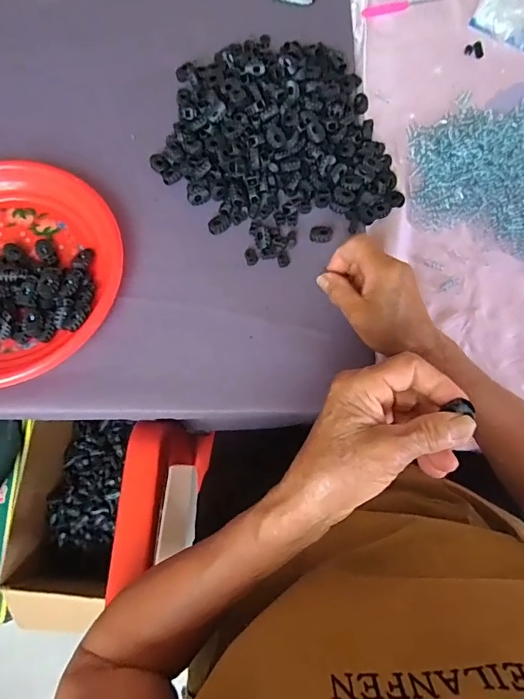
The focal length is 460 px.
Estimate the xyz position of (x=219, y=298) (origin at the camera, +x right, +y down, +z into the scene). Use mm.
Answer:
(-40, -48, 449)

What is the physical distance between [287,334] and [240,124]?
0.22 meters

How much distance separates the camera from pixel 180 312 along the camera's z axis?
44.2 cm

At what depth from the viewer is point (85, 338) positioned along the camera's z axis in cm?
42.0

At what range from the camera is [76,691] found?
0.899 feet

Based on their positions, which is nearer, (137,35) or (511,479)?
(511,479)

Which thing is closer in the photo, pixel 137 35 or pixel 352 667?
pixel 352 667

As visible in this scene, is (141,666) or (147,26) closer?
(141,666)

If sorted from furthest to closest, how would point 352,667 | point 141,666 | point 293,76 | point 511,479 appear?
1. point 293,76
2. point 511,479
3. point 141,666
4. point 352,667

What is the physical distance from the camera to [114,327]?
16.92 inches

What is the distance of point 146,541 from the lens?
0.40m

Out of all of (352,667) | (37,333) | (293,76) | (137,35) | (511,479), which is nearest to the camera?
(352,667)

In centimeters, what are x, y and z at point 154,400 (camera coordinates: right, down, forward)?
(-9.6, 4.6, 41.5)

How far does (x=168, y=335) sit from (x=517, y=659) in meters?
0.34

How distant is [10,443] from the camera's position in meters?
0.83

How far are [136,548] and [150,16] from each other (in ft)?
1.96

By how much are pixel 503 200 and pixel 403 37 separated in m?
0.25

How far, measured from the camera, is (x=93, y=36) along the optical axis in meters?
0.59

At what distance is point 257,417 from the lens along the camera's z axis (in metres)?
0.42

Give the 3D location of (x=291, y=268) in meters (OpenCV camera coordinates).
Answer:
(0.029, -0.079, 0.458)

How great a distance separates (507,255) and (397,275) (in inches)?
7.16

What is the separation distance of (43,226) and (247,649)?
422mm

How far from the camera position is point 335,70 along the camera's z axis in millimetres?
536
